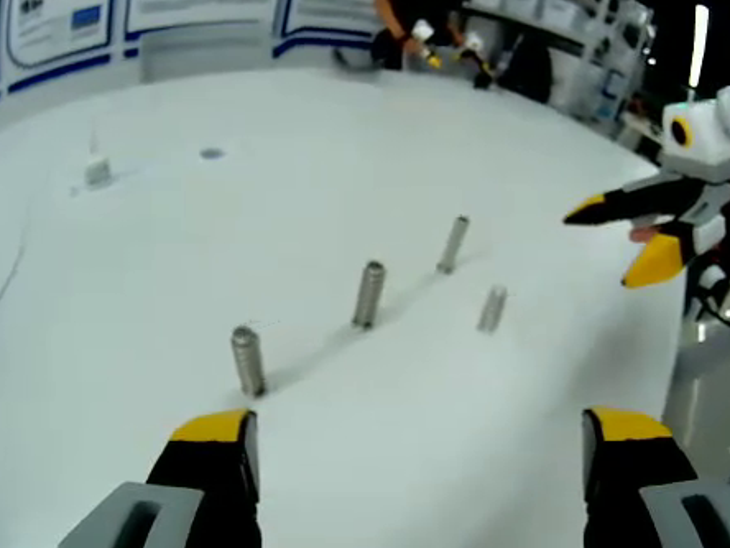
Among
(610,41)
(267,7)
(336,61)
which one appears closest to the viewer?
(336,61)

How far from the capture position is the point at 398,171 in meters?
0.481

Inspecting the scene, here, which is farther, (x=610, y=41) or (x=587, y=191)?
(x=610, y=41)

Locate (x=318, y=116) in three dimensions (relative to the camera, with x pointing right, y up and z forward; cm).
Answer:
(-9.8, 30.1, 62.4)

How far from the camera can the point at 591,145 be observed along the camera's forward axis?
99.5cm

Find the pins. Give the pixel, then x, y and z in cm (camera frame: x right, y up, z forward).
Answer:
(369, 293), at (0.3, -1.3, 23.9)

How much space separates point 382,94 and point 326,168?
1.715ft

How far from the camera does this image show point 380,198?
0.416 meters

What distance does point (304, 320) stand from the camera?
0.262 m

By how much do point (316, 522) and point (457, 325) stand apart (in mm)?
189

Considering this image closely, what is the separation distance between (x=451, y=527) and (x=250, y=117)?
64.4 centimetres

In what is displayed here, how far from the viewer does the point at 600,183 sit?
2.183ft

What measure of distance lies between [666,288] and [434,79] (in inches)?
47.75

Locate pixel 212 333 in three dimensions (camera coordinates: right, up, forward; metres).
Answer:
(-0.112, -0.044, 0.238)

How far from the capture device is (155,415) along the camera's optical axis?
0.181m

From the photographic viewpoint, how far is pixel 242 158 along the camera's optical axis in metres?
0.442

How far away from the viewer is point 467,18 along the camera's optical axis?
247.1cm

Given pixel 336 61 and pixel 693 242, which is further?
pixel 336 61
